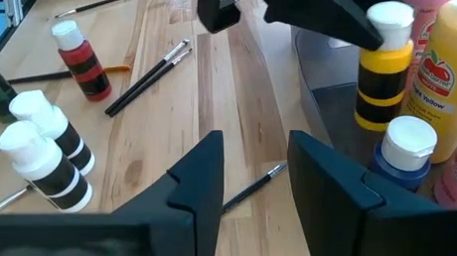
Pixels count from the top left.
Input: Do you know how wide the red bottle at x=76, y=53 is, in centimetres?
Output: Around 3.1 centimetres across.
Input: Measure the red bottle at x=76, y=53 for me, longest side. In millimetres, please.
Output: It comes to about 99 millimetres.
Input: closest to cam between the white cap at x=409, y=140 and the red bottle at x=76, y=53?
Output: The white cap is closest.
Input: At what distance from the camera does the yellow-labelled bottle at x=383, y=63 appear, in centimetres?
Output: I'd say 21.1 centimetres.
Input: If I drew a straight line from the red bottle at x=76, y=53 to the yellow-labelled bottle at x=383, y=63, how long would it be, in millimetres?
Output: Looks like 297 millimetres.
